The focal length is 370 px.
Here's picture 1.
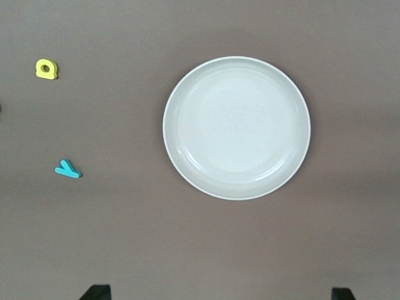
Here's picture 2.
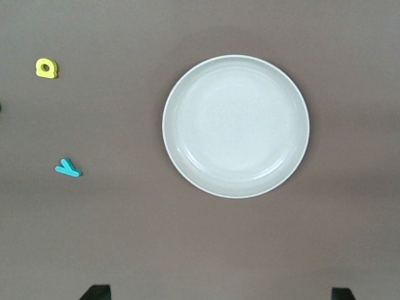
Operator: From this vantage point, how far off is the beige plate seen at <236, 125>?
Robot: 0.522m.
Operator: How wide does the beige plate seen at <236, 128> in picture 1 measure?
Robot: 0.199m.
